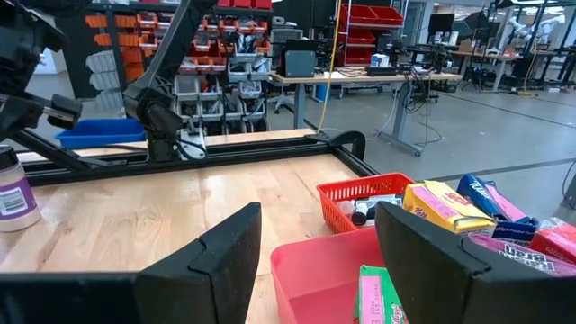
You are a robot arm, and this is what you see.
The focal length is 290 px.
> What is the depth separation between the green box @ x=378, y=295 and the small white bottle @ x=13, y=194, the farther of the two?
20.6cm
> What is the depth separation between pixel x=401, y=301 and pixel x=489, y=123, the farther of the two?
375.2cm
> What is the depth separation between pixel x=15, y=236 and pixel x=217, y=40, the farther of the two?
159.6cm
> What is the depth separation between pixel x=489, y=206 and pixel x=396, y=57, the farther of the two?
255.9cm
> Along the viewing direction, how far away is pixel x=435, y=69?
273.2cm
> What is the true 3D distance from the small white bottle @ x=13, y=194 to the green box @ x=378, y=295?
46.3cm
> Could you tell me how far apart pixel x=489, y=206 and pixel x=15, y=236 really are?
56.1cm
